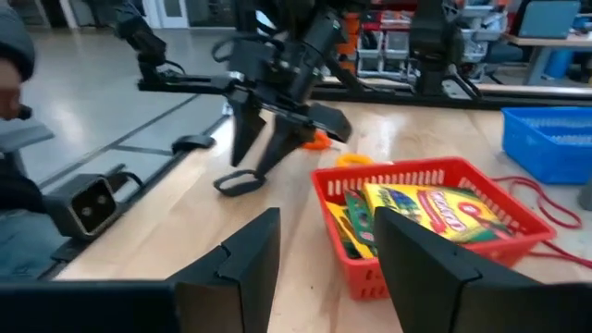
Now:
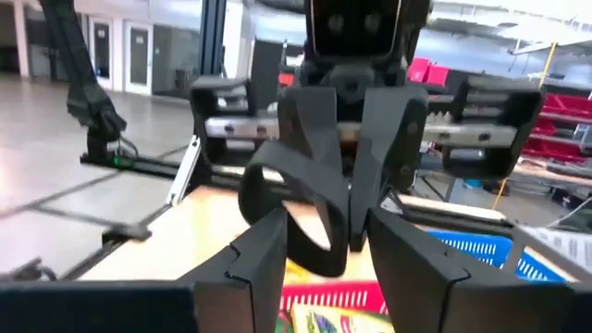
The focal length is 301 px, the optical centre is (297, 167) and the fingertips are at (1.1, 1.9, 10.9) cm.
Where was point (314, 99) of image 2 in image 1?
out of view
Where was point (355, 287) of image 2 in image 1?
[430, 165]
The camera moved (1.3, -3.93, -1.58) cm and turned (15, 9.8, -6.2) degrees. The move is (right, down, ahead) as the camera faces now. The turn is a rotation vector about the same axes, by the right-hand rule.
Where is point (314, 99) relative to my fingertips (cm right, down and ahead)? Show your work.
In image 1: out of view, so can't triangulate
Depth ~ 15.0 cm
Right of the camera = (x - centre x) * depth / focal length = (314 - 297) * 15.0 / 301 = 0.8 cm
Down from the camera = (y - centre y) * depth / focal length = (99 - 167) * 15.0 / 301 = -3.4 cm
From the fingertips = (right, down, depth) - fingertips = (0.8, -3.4, 15.0) - (1.1, 1.9, 10.9) = (-0.3, -5.3, 4.1) cm
Between the fingers? no
